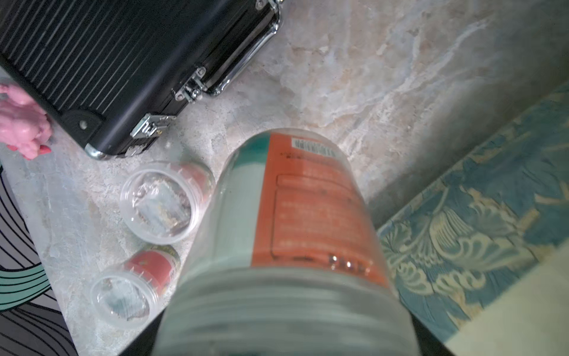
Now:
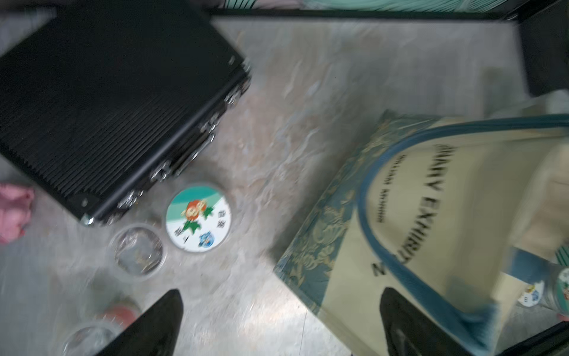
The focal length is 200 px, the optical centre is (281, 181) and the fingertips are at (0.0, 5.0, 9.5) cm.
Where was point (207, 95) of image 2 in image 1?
out of view
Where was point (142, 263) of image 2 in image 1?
[167, 220]
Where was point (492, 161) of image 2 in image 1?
out of view
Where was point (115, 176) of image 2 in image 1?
[118, 85]
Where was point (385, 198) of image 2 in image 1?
out of view
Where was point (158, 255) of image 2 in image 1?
[187, 215]
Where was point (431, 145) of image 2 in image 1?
out of view
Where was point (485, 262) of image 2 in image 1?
out of view
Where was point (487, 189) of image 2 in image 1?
out of view
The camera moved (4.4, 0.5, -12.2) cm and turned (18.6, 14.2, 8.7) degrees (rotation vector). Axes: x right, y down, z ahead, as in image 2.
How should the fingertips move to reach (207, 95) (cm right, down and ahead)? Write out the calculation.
Match in image 1: out of view, so can't triangulate
Depth by eye ≈ 27.1 cm
Right of the camera ≈ -10.0 cm
Down from the camera ≈ -10.8 cm
Offset = (right, down, depth) - fingertips = (-10.0, -10.8, 27.1) - (0.0, 5.0, 9.5) = (-10.0, -15.8, 17.6) cm
Between the fingers? no
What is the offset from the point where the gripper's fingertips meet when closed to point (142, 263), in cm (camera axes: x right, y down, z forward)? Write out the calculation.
Match in image 1: (167, 220)
Lens distortion: small
Corrected for the turn = (167, 220) rotated by (-18.6, -14.2, -8.7) degrees = (76, 344)
Disparity in y = 344 - 263 = 81 px
Pixels from centre = 344 - 181 = 163 px
Depth = (focal length × move down - pixels from centre × move ahead) / disparity = (200 × 0.5 - 163 × (-12.2)) / 81 = (100 - (-1988.6)) / 81 = 2088.6 / 81 = 25.8 cm
Right of the camera ≈ -18.0 cm
Down from the camera ≈ 9.9 cm
Offset = (right, down, depth) - fingertips = (-18.0, 9.9, 25.8) - (0.0, 5.0, 9.5) = (-18.0, 4.9, 16.3) cm
Between the fingers? no
